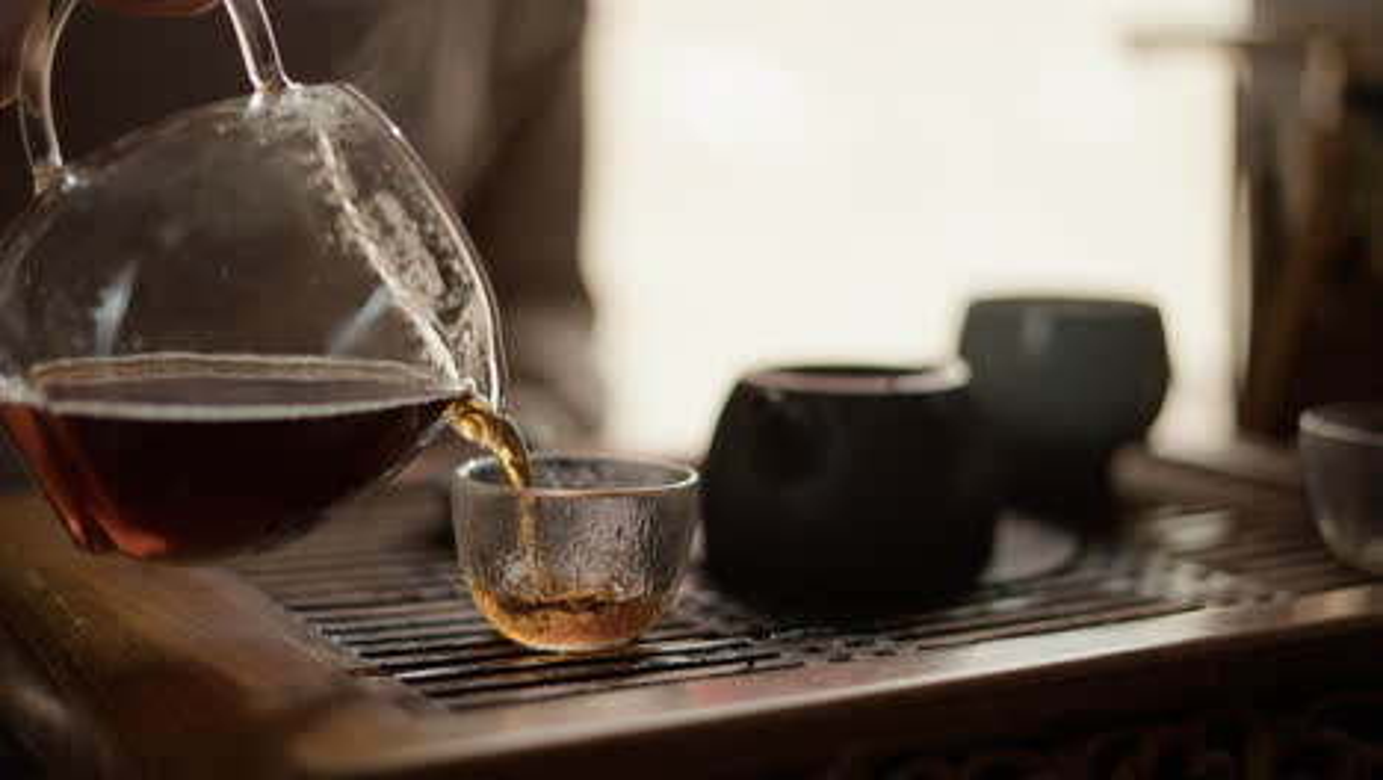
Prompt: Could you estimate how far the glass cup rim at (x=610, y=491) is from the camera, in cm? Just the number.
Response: 61.3

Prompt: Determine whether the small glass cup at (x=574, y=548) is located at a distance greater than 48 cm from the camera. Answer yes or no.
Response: yes

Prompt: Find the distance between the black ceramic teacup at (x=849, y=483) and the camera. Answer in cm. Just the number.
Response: 66.9

